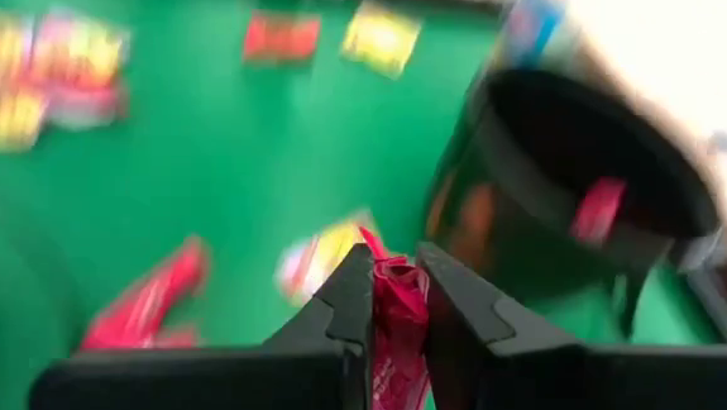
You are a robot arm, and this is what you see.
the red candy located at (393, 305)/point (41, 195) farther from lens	Point (41, 195)
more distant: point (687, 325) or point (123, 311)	Point (687, 325)
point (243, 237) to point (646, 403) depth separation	27 centimetres
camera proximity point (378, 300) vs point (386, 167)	Point (378, 300)
